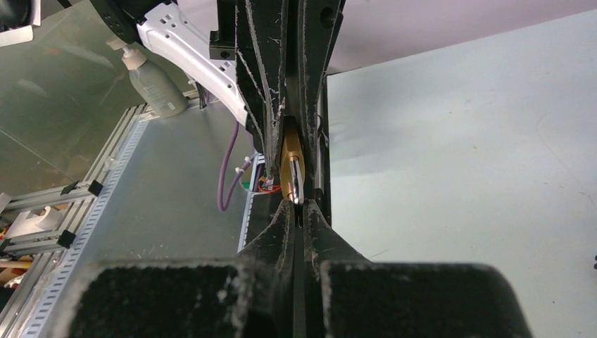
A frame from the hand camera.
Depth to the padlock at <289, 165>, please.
147mm
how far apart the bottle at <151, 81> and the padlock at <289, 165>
666mm
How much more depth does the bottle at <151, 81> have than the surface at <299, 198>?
554mm
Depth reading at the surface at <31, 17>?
453mm
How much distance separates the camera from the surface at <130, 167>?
688mm
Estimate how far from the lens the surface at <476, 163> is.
424mm
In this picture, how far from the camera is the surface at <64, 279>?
533mm
